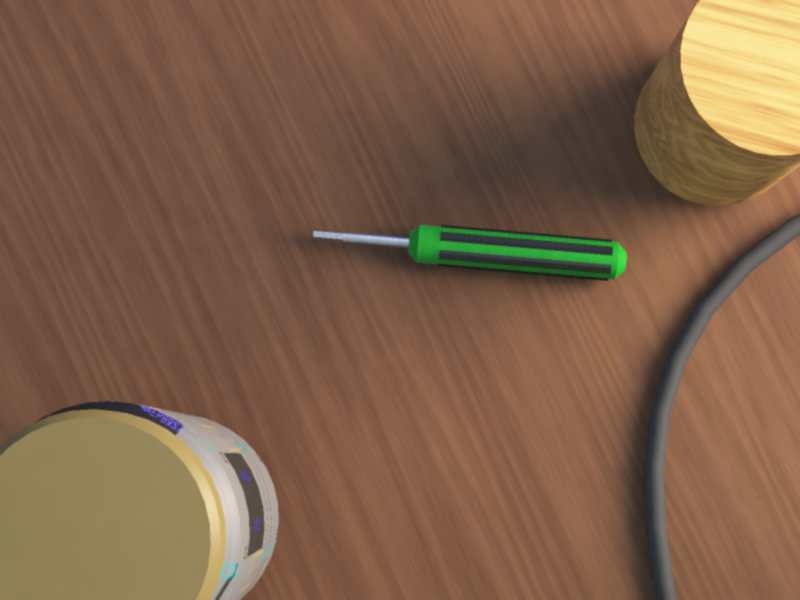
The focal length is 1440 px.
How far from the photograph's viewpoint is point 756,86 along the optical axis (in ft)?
1.316

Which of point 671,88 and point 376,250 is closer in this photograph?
point 671,88

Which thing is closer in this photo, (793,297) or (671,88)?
(671,88)

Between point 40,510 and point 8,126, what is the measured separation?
0.189 metres

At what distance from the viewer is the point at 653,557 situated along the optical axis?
46.1cm

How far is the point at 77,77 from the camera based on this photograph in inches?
19.06

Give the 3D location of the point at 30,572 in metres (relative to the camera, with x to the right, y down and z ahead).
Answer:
(-0.085, 0.063, 0.332)

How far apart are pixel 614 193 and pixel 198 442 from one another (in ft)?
0.616

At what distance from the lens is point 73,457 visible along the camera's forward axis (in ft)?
1.099

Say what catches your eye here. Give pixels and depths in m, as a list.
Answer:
- screwdriver (500, 250): 0.465 m

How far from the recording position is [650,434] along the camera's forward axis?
1.529 feet

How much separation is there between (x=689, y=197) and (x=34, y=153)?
0.218 meters

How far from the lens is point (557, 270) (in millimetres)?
467

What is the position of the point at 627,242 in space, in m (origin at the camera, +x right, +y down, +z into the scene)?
(0.075, -0.019, 0.478)

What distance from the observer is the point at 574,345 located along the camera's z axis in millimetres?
474

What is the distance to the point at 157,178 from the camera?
480 millimetres

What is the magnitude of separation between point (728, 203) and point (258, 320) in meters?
0.160

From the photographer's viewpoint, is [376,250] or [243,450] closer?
[243,450]
